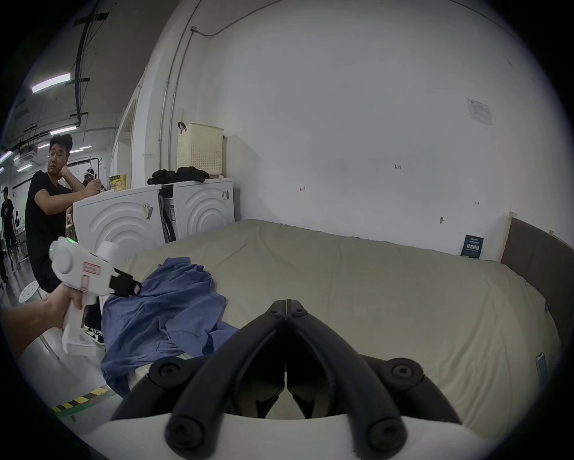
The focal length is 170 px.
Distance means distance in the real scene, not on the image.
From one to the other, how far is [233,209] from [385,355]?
1414mm

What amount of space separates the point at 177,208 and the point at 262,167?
73.5 cm

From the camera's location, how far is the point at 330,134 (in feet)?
3.272

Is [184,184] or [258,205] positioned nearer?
[184,184]

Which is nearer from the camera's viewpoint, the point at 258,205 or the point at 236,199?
the point at 258,205

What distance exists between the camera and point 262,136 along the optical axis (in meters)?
1.250

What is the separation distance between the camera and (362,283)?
0.516 m

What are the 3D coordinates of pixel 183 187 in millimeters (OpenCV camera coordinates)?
(-675, -280, 953)

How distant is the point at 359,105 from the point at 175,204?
4.423ft

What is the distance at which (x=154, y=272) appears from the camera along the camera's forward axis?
502 millimetres

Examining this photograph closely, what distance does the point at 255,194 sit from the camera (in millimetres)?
1423

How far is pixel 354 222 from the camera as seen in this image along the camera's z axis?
3.503 ft

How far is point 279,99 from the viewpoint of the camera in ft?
3.569

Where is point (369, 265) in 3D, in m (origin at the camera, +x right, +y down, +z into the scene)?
(0.340, 0.144, 0.636)

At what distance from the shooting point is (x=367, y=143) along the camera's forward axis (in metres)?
0.898

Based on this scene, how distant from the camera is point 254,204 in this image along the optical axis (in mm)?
1454

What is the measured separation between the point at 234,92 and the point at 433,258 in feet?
6.812

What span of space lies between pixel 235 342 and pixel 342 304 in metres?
0.433

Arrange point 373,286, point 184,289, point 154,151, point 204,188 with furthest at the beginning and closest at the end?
point 154,151, point 204,188, point 373,286, point 184,289

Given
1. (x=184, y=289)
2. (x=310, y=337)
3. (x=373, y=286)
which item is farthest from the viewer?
(x=373, y=286)

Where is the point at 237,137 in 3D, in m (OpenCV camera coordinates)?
(-0.456, -0.851, 1.377)

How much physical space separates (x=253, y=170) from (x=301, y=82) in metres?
0.837

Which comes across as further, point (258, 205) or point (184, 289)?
point (258, 205)
